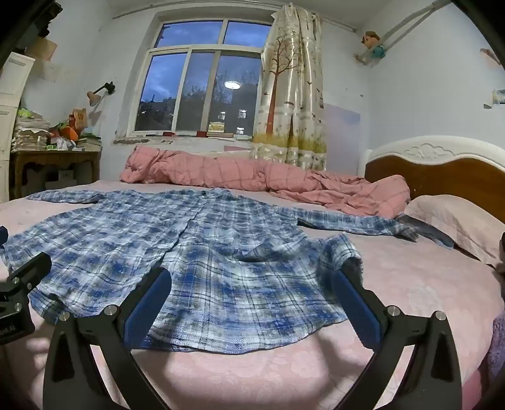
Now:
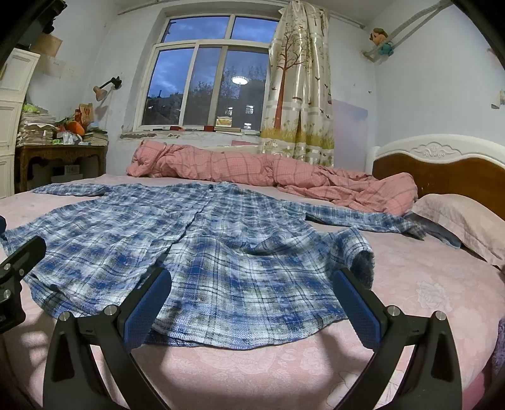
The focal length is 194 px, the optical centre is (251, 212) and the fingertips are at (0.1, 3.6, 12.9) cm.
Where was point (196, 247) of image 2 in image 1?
[189, 255]
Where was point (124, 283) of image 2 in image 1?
[120, 291]
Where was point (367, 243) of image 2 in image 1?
[356, 249]
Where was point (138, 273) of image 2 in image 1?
[134, 281]
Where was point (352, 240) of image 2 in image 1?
[340, 247]
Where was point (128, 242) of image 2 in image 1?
[123, 250]
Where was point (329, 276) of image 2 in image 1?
[320, 281]
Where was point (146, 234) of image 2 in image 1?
[141, 242]
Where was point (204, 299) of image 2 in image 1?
[197, 306]
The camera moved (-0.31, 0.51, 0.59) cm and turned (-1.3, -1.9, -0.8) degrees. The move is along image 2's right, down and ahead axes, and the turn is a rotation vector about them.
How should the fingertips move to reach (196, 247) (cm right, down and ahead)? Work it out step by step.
Same point in image 1: (189, 255)
Lens distortion: small
Corrected for the turn = (189, 255) rotated by (1.3, 1.9, 0.8) degrees = (196, 249)
Parallax in y = 249 - 247 = 2 px, too small to triangulate
Depth ≈ 23.7 cm
Right of the camera ≈ -7.0 cm
Down from the camera ≈ 4.5 cm
Offset = (right, down, depth) - fingertips = (-7.0, 4.5, 23.7) - (0.1, 3.6, 12.9) = (-7.1, 0.9, 10.8) cm
Would closing now pinch that exact spot? no
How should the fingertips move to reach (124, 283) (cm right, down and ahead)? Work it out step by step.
Same point in image 1: (120, 291)
Lens distortion: too large to triangulate
Depth ≈ 14.4 cm
Right of the camera ≈ -11.9 cm
Down from the camera ≈ 6.7 cm
Offset = (right, down, depth) - fingertips = (-11.9, 6.7, 14.4) - (0.1, 3.6, 12.9) = (-12.0, 3.1, 1.5) cm
Would closing now pinch that exact spot? no
